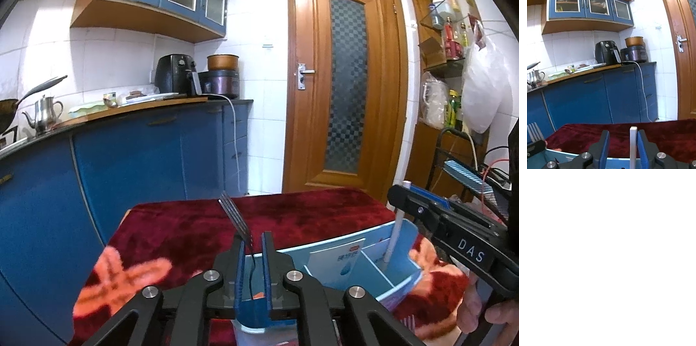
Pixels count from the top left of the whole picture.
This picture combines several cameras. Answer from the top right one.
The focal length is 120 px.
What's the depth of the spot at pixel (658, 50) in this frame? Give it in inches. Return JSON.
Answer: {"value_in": 51.1}
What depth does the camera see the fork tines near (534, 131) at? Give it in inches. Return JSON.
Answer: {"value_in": 6.2}
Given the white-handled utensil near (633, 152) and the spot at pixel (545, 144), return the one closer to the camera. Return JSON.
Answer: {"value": "white-handled utensil near (633, 152)"}
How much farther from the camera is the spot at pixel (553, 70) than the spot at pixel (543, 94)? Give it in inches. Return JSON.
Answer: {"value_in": 19.1}
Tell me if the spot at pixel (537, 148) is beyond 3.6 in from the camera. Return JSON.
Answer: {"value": true}
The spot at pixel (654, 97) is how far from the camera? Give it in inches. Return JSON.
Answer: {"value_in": 55.0}
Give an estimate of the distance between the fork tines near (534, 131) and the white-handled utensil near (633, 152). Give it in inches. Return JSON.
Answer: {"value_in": 6.5}
